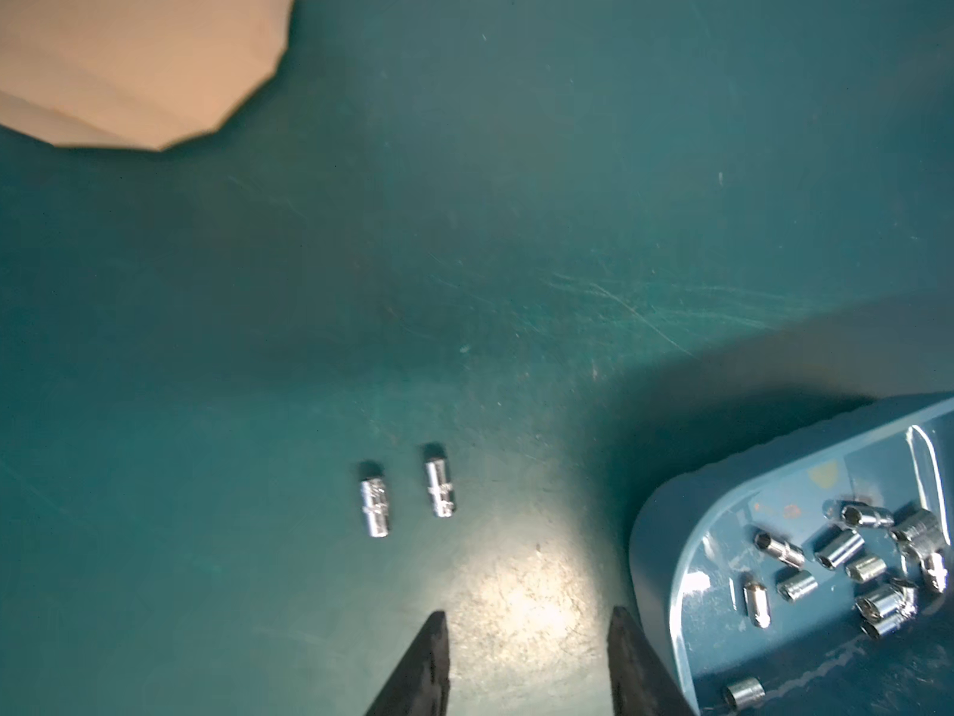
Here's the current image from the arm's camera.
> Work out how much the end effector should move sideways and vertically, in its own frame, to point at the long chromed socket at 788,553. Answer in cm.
Shift 15.1 cm right and 10.6 cm down.
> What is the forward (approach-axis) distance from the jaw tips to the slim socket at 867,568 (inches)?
4.2 in or so.
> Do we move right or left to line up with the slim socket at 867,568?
I'd say right.
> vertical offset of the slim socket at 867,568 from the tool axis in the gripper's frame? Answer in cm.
It's 12.3 cm down.
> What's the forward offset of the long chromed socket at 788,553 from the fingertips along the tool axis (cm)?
Approx. 10.2 cm.
